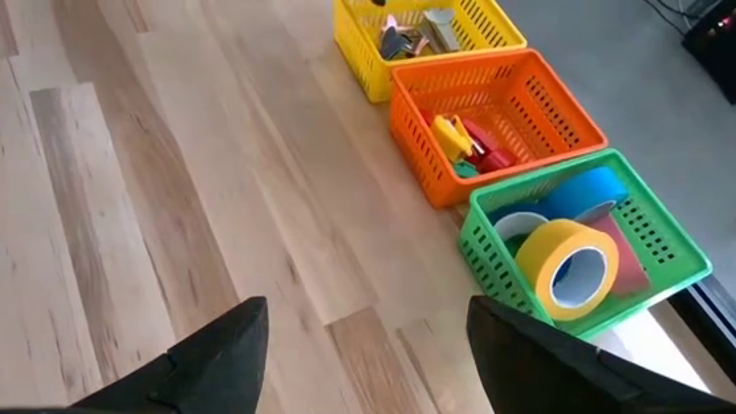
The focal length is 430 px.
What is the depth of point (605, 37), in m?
2.11
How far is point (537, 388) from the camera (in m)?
0.08
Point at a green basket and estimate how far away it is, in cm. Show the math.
Position in the image: (673, 258)
Opposite edges: (484, 289), (657, 199)
Apparent size = sqrt((657 - 484)^2 + (289 - 199)^2) = 195 px
Physical size: about 14.9 cm
Distance = focal length * physical size / apparent size = 430 * 14.9 / 195 = 32.9 cm
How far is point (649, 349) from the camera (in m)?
0.33
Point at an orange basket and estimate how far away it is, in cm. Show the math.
Position in the image: (499, 88)
Opposite edges: (400, 146), (562, 84)
Apparent size = sqrt((562 - 400)^2 + (146 - 84)^2) = 173 px
Physical size: about 15.0 cm
Distance = focal length * physical size / apparent size = 430 * 15.0 / 173 = 37.3 cm
